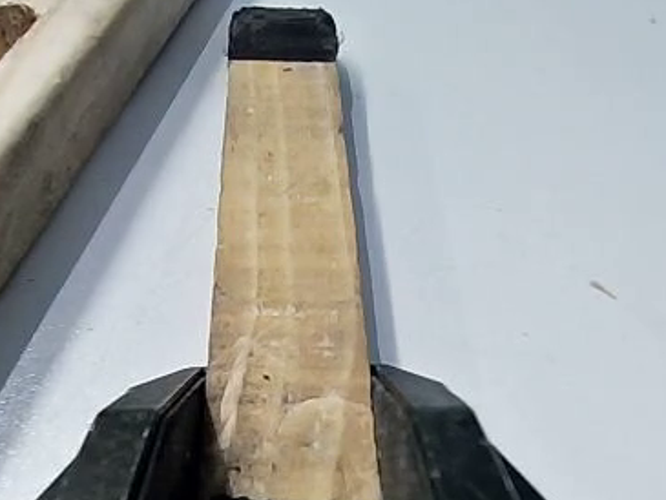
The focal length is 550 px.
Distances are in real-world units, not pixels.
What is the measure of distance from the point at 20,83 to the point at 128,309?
5.1 centimetres

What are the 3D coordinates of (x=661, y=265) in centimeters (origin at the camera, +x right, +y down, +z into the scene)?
(7.7, 0.4, 13.8)

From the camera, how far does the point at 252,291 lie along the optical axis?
106mm

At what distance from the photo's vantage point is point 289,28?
0.161m

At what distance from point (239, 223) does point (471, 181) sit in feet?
0.216

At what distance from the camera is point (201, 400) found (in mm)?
87

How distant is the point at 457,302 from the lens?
0.414ft

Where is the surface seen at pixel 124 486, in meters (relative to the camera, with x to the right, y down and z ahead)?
(-0.024, 0.027, 0.059)

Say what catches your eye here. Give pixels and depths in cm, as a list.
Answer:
- crossbar (278, 205): 12.1 cm

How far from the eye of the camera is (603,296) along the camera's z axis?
130mm

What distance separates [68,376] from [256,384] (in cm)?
3.9

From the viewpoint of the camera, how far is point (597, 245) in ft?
0.461

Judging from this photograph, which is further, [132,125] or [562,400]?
[132,125]

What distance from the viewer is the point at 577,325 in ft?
0.408

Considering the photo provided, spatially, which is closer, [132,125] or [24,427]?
[24,427]

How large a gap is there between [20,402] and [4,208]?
0.038 m

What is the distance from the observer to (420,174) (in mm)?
152
